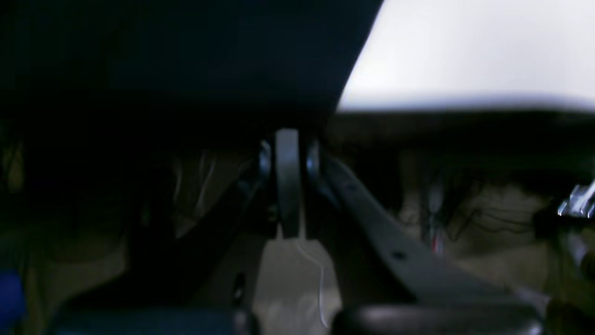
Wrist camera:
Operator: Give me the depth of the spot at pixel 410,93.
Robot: About 6.2 in.
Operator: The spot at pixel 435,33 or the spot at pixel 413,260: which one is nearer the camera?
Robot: The spot at pixel 413,260.
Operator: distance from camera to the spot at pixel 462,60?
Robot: About 6.6 in.
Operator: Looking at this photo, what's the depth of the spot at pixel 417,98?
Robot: About 6.3 in.
